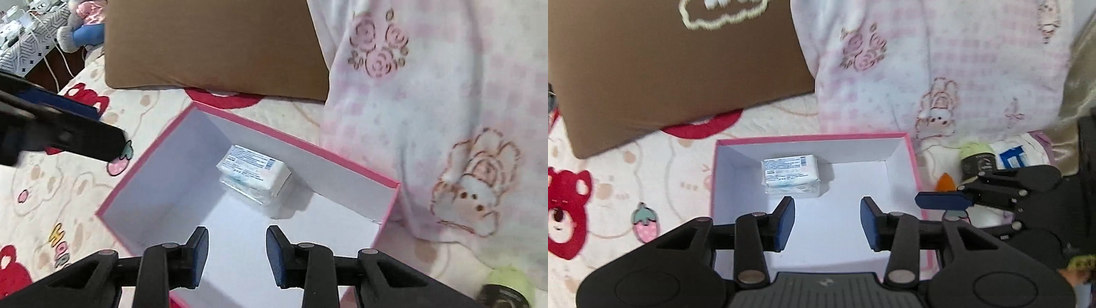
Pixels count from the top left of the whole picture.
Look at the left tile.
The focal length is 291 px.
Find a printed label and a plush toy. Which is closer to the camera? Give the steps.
Printed label: pixel (255, 173), depth ≈ 32.4 cm
Plush toy: pixel (82, 0), depth ≈ 82.0 cm
Depths: 32.4 < 82.0
Closer: printed label
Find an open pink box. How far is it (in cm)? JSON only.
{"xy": [295, 142], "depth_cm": 27.3}
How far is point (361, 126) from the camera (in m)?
0.26
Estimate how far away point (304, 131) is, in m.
0.38
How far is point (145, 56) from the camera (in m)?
0.49
